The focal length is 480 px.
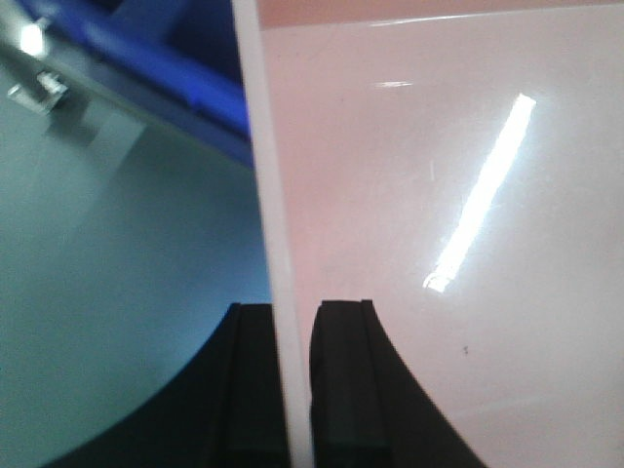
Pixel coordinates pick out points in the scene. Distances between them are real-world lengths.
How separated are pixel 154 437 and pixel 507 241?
0.163 metres

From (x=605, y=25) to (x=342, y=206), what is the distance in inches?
5.59

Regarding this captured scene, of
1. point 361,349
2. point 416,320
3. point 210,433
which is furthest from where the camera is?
point 416,320

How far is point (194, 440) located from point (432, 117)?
160 millimetres

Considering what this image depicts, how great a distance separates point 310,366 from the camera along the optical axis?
0.094 m

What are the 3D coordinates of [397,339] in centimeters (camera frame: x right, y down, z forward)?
(3.5, 4.7, 17.8)

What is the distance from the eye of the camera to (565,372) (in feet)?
0.621

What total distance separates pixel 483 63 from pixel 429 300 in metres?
0.099

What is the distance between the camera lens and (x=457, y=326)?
0.185m

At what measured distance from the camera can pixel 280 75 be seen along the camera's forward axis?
18.9 centimetres

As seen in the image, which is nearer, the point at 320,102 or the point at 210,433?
the point at 210,433

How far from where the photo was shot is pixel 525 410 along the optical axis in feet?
0.599

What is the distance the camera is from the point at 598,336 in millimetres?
194

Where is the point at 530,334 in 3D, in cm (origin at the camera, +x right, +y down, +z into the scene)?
(8.9, 4.8, 19.0)

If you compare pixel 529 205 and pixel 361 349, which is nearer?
pixel 361 349

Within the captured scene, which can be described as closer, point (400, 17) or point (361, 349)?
point (361, 349)

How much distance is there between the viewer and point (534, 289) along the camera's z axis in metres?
0.191

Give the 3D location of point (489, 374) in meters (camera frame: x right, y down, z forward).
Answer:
(0.071, 0.062, 0.186)

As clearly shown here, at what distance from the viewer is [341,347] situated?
8.6 cm

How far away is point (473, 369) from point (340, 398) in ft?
0.426

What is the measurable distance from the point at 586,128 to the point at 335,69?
10.8 cm

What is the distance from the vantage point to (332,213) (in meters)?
0.185

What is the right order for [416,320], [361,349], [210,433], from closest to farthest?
1. [210,433]
2. [361,349]
3. [416,320]
